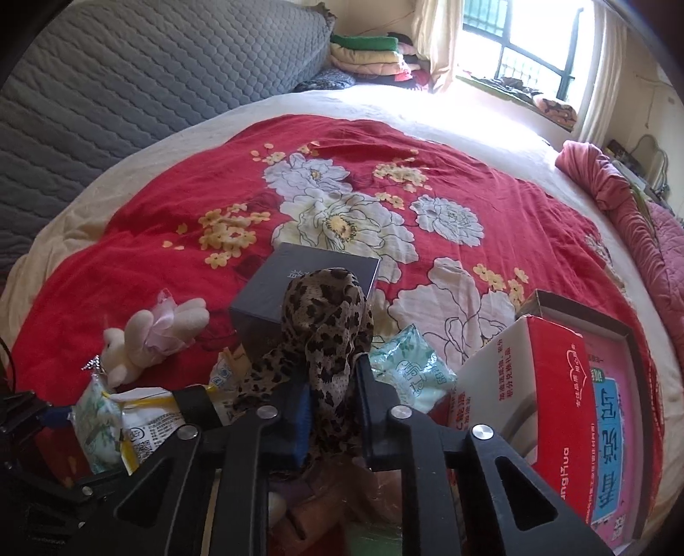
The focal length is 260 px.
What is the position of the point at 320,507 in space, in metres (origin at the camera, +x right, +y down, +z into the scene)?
(-0.009, 0.119, 0.111)

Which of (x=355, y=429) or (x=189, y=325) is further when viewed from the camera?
(x=189, y=325)

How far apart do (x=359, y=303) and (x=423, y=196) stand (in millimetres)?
308

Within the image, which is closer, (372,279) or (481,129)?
(372,279)

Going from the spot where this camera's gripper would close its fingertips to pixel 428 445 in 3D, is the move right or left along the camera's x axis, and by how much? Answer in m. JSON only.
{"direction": "right", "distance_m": 0.024}

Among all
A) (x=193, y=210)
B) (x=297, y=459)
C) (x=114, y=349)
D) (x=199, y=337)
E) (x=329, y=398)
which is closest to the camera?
(x=297, y=459)

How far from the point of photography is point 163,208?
28.1 centimetres

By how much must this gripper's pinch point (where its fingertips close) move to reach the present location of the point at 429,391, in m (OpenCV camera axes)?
(0.057, 0.024, 0.020)

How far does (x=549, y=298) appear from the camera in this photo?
206mm

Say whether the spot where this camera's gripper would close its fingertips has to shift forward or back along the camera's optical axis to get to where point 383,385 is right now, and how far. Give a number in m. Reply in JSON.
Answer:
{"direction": "back", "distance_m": 0.035}

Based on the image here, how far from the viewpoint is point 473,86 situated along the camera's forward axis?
5.696 feet

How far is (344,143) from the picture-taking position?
444 mm

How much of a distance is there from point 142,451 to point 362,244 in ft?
0.856

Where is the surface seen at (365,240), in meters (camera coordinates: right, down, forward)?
(0.030, -0.056, 0.276)

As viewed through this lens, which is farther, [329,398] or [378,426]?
[329,398]

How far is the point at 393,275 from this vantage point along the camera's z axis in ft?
0.803

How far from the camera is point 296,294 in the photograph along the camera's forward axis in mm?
115

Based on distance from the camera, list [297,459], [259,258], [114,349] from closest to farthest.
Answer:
[297,459], [114,349], [259,258]

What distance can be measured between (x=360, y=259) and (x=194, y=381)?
0.151m

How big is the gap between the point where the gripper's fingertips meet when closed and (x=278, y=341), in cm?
3.8

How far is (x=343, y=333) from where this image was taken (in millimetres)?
105

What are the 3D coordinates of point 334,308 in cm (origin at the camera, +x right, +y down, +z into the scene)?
(-0.1, 0.6, 10.8)

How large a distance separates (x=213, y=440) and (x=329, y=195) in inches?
12.89

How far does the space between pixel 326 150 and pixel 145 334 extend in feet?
1.365

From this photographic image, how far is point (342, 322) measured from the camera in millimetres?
106

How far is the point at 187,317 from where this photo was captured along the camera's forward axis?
0.169 m

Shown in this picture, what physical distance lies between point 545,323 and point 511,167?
0.650 meters
